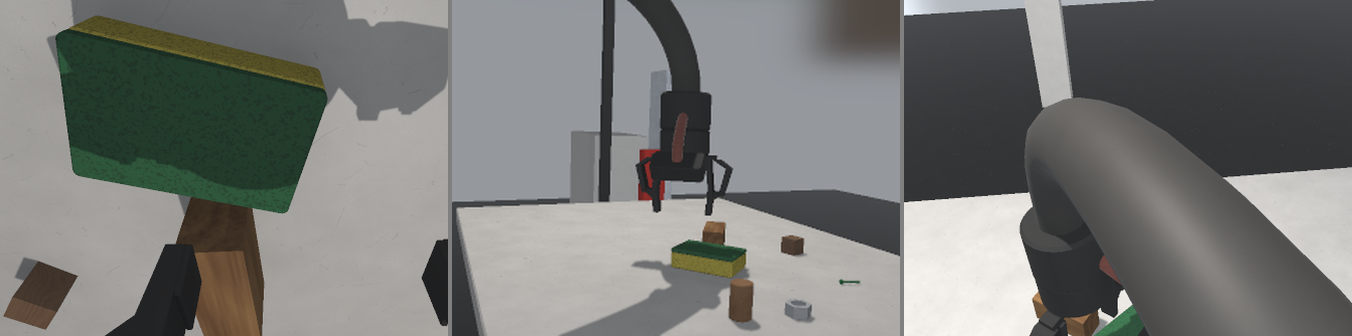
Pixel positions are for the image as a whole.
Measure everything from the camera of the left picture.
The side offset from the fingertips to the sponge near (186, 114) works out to 4.3 cm to the left.
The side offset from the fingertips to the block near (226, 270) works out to 3.4 cm to the left.
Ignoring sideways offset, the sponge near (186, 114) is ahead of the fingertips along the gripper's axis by 4.6 cm.
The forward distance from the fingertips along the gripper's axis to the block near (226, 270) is 3.1 cm.
